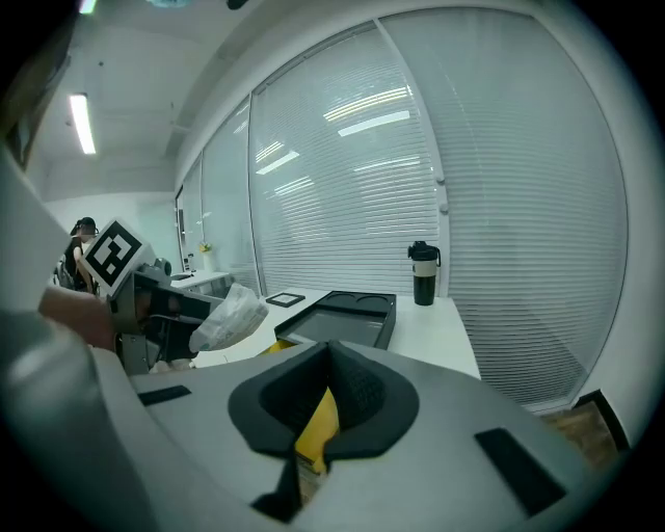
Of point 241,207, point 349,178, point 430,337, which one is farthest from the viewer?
point 241,207

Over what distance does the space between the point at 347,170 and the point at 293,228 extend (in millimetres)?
396

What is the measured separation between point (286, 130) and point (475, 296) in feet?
4.026

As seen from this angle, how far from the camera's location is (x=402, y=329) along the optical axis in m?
0.364

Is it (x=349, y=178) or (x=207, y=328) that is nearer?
(x=207, y=328)

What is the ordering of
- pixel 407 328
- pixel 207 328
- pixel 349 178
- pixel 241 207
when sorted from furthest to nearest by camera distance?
pixel 241 207 > pixel 349 178 > pixel 407 328 > pixel 207 328

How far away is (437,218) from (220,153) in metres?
1.819

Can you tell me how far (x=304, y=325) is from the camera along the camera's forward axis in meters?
0.332

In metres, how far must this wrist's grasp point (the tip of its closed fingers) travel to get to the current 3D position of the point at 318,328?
0.226

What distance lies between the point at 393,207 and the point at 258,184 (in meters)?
0.849

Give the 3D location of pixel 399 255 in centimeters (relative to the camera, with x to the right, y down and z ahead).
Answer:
(25.8, -2.9, 57.8)

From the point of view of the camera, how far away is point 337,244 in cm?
70.4

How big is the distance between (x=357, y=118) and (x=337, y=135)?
0.120 metres

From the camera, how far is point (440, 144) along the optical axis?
0.425 meters

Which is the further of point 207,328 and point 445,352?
point 445,352

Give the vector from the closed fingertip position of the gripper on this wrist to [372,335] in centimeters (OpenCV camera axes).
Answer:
(8.0, 7.9, 16.0)

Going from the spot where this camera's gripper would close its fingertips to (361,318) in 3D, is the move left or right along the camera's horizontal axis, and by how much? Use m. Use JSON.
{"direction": "right", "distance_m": 0.070}

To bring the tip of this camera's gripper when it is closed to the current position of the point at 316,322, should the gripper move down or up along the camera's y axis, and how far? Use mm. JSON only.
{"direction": "down", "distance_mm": 83}

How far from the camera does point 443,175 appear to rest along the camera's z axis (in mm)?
436

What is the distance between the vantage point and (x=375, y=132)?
524 mm

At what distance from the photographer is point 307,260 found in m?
0.804

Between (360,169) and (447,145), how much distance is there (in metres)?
0.351

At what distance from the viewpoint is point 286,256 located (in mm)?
874

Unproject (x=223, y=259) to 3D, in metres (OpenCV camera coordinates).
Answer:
(-1.012, -0.032, 1.294)

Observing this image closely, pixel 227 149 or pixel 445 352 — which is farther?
pixel 227 149

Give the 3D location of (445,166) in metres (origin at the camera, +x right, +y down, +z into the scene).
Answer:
(0.401, -0.342, 0.437)

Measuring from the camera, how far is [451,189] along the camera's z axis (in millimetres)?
444
